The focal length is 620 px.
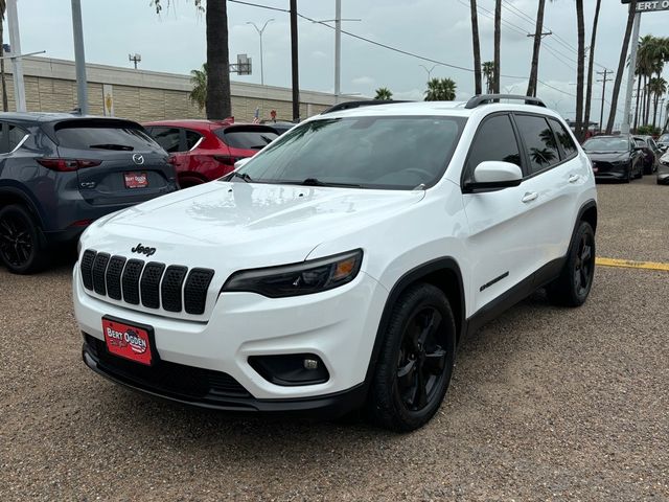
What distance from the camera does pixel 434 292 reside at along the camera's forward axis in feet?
10.2

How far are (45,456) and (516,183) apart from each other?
2.83m

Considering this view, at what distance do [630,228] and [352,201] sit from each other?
26.0ft

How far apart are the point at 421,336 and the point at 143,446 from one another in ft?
4.83

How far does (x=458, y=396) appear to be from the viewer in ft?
11.7

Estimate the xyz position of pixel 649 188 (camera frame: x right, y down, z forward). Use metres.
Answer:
(8.25, -1.63, 16.31)

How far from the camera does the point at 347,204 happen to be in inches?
124

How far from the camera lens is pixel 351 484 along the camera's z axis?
2.72 meters

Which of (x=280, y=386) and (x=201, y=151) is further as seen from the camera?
(x=201, y=151)

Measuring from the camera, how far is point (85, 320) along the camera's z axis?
3.05 meters

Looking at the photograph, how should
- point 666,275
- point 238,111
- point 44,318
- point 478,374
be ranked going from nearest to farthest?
point 478,374 → point 44,318 → point 666,275 → point 238,111

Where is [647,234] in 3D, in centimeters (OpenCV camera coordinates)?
(460, -24, 915)

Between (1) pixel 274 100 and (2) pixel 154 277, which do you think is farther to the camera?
(1) pixel 274 100

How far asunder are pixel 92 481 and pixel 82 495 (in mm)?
97

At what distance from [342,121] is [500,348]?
1925mm

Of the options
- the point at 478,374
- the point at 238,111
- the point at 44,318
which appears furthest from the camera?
the point at 238,111

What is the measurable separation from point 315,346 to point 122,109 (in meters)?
38.0

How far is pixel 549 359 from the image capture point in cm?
417

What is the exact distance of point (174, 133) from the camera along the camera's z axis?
8.81 metres

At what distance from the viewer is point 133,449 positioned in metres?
3.02

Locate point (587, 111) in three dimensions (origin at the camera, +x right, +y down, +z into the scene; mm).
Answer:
(14750, -8120, 36250)

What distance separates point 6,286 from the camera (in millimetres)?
5945
